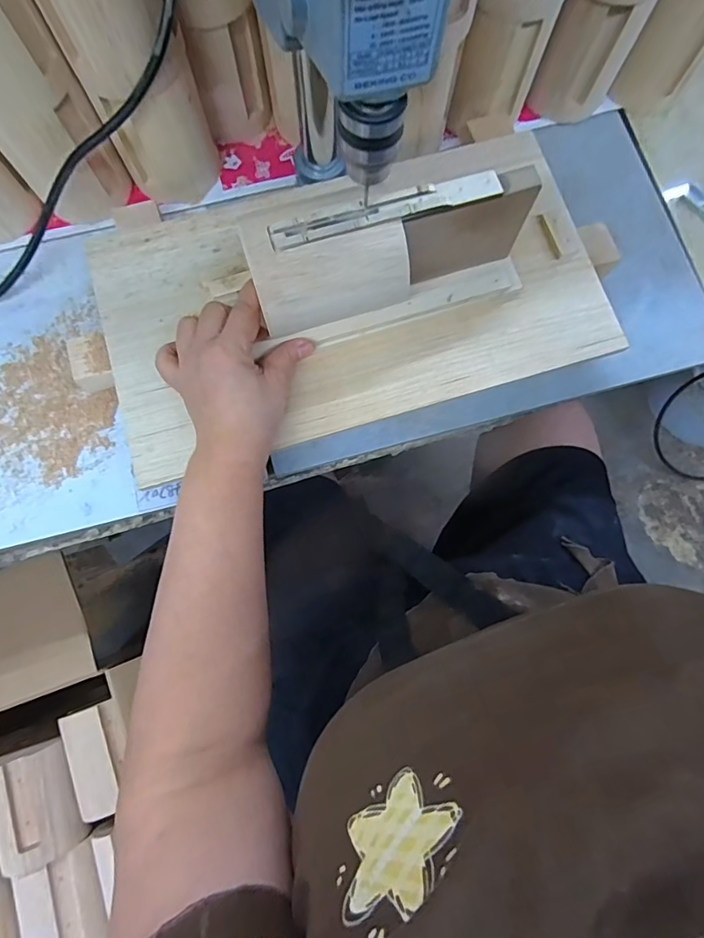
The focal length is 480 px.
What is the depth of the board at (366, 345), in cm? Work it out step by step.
Opposite edges: (111, 366), (577, 228)
Physical span ≈ 38.0 cm
Span in the image = √((577 - 111)² + (366 - 228)²) = 486 px
Depth = focal length · physical span / span in the image = 480 · 38.0 / 486 = 37.5 cm
